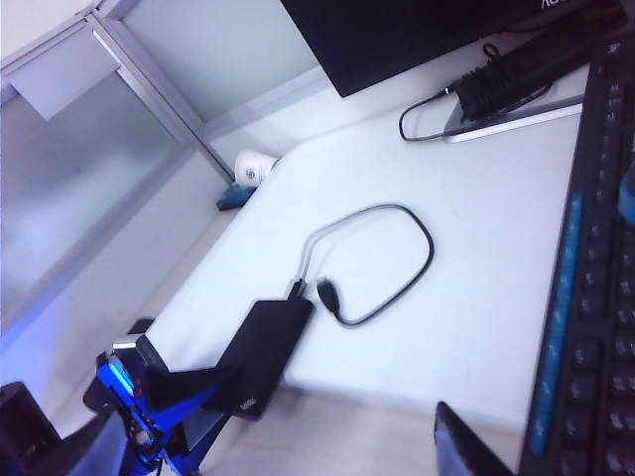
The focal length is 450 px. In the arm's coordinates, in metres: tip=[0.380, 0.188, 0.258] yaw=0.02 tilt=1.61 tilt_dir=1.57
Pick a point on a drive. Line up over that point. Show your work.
Drive: pixel (269, 336)
Going straight down, the gripper lands: below the image
Error right in the image ~ -0.153 m
Error up in the image ~ 0.262 m
Image right, in the arm's axes = (cos(yaw), sin(yaw)) = (cos(0.02), sin(0.02)) = (1.000, 0.020)
Image up, in the arm's axes = (-sin(yaw), cos(yaw)) = (-0.020, 1.000)
Move = error right * image right + error up * image up = -0.153 * (1.000, 0.020) + 0.262 * (-0.020, 1.000) = (-0.158, 0.259) m
Goal = tip + move = (0.380, 0.188) + (-0.158, 0.259) = (0.222, 0.447) m
Length of the move = sqrt((-0.158)**2 + 0.259**2) = 0.303 m
Lined up to begin with (within 0.02 m)? 0.303 >= 0.02, so no
